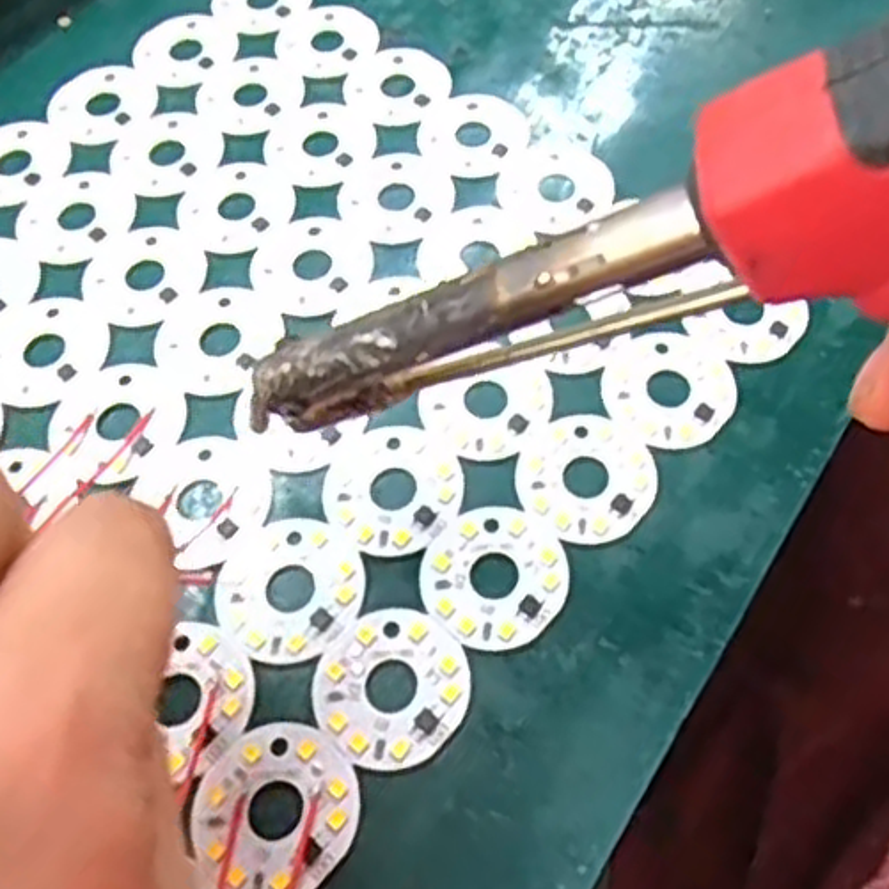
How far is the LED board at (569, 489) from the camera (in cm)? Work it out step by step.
Edges: (514, 480), (658, 480)
Physical size ≈ 3.2 cm
Size in the image = 658 - 514 = 144 px
Focal length ≈ 1050 px
Distance from the camera = focal length * physical size / size in the image = 1050 * 3.2 / 144 = 23.3 cm
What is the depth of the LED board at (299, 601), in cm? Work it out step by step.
Edges: (214, 589), (365, 589)
Physical size ≈ 3.2 cm
Size in the image = 365 - 214 = 151 px
Distance from the camera = focal length * physical size / size in the image = 1050 * 3.2 / 151 = 22.3 cm
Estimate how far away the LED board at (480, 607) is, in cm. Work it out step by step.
Edges: (418, 579), (570, 579)
Physical size ≈ 3.2 cm
Size in the image = 570 - 418 = 152 px
Distance from the camera = focal length * physical size / size in the image = 1050 * 3.2 / 152 = 22.1 cm
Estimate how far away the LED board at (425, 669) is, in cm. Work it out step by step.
Edges: (391, 608), (391, 772)
Physical size ≈ 3.3 cm
Size in the image = 772 - 608 = 164 px
Distance from the camera = focal length * physical size / size in the image = 1050 * 3.3 / 164 = 21.1 cm
